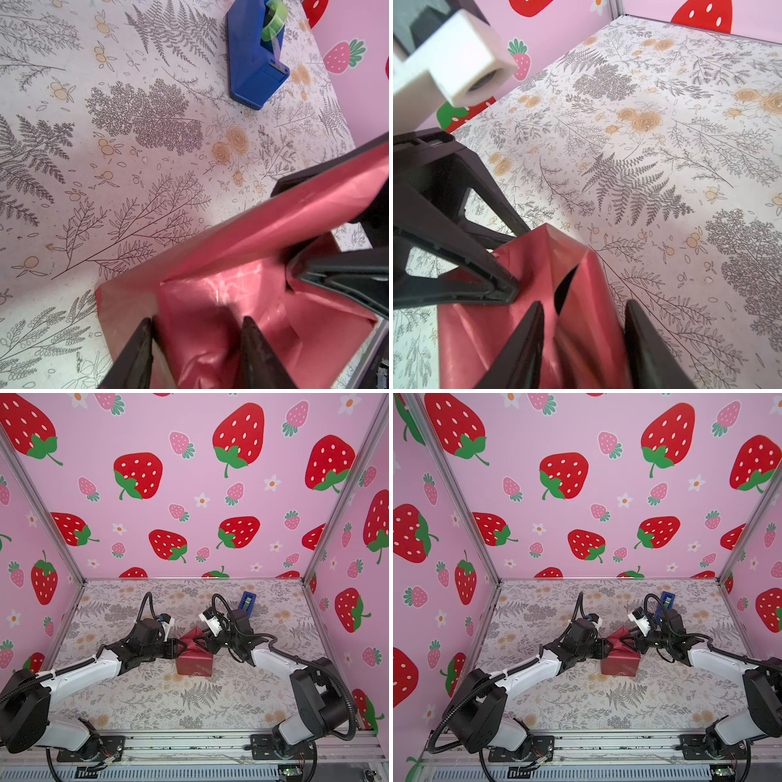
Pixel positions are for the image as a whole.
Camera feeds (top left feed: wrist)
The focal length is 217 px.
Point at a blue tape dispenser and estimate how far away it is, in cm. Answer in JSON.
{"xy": [255, 64], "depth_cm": 28.4}
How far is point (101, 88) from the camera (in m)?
0.222
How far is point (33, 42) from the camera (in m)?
0.198
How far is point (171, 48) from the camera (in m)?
0.283
